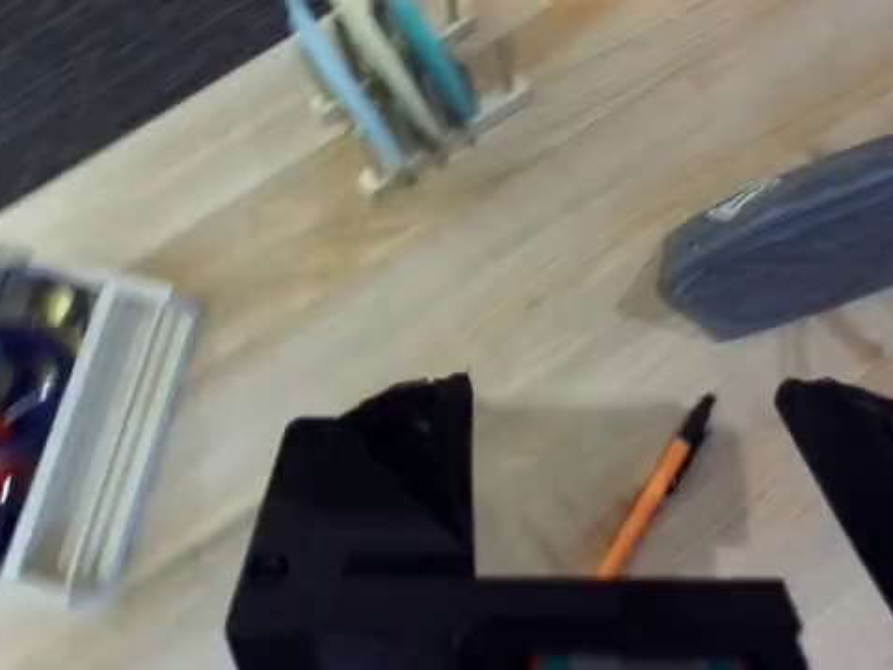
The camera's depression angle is 76°.
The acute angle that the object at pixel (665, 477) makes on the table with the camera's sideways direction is 56°.
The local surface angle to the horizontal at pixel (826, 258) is 66°.
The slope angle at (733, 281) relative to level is 68°.
